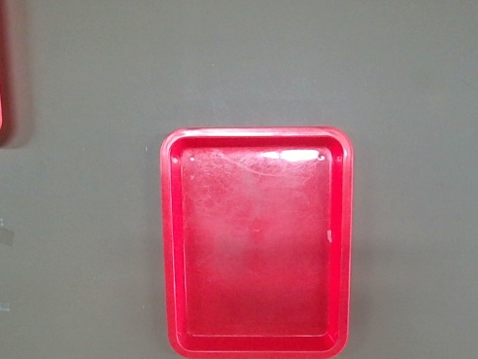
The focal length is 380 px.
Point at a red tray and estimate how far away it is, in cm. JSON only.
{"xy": [258, 198], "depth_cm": 55.3}
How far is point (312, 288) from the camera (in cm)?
57.0
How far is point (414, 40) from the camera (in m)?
0.52
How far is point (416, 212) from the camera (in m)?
0.55
